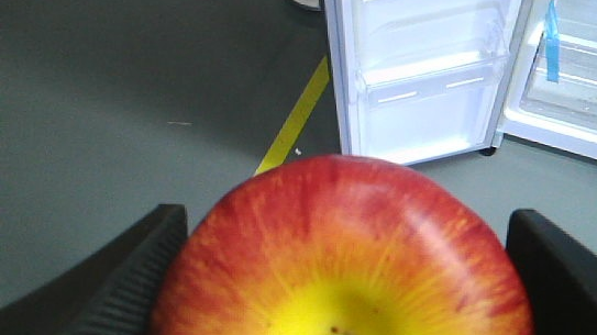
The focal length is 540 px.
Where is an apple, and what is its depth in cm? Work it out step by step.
Location: (338, 274)
Opposite edges: (167, 274), (516, 274)
Span in pixels = 516 − 167 = 349 px
Actual span ≈ 6.1 cm
Distance from the camera = focal length × actual span / span in pixels = 540 × 6.1 / 349 = 9.4 cm
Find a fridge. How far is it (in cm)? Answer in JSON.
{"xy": [521, 1], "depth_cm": 95.7}
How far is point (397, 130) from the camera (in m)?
1.207
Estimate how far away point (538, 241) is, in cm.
10.0
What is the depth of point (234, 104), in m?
1.554
